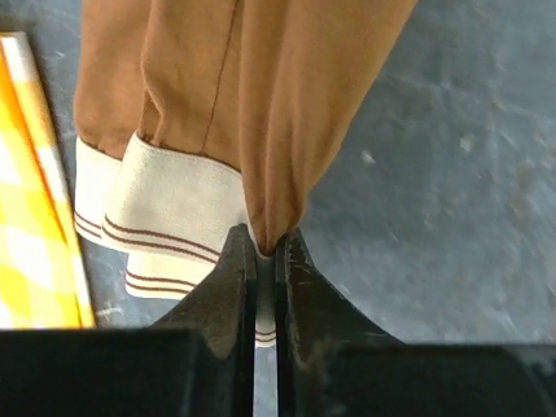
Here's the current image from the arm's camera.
Depth to the spot at pixel (x=376, y=298), please. Tell me briefly.

It's 155mm away.

Is the spot at pixel (x=49, y=167) located more distant from the camera compared to the spot at pixel (x=268, y=154)?

Yes.

Is the camera closer to the spot at pixel (x=324, y=317) than to the spot at pixel (x=367, y=134)?

Yes.

Find the depth of the spot at pixel (x=515, y=267). Tell me briefly.

130mm from the camera.

Q: distance between the spot at pixel (x=324, y=317) and the spot at pixel (x=49, y=167)? Tell me briefly.

It's about 151mm.

In this picture, how far from the camera is the spot at pixel (x=507, y=214)? Tell me briefly.

125mm, roughly.

